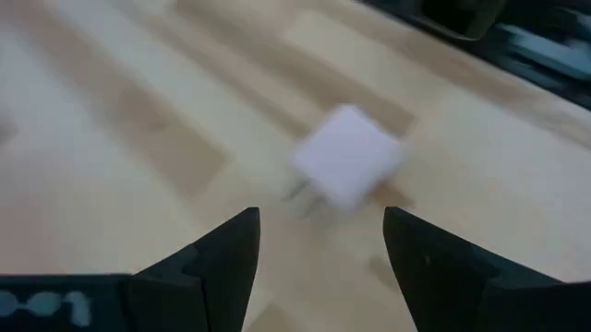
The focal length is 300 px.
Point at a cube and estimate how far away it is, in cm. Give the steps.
Pixel: (349, 168)
Opposite edges: (317, 127), (374, 186)
Span in the image = √((374 - 317)² + (186 - 127)²) = 82 px
Physical span ≈ 4.1 cm
Depth = focal length · physical span / span in the image = 300 · 4.1 / 82 = 15.0 cm
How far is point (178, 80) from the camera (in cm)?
21.6
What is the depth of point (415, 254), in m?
0.08
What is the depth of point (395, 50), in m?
0.19
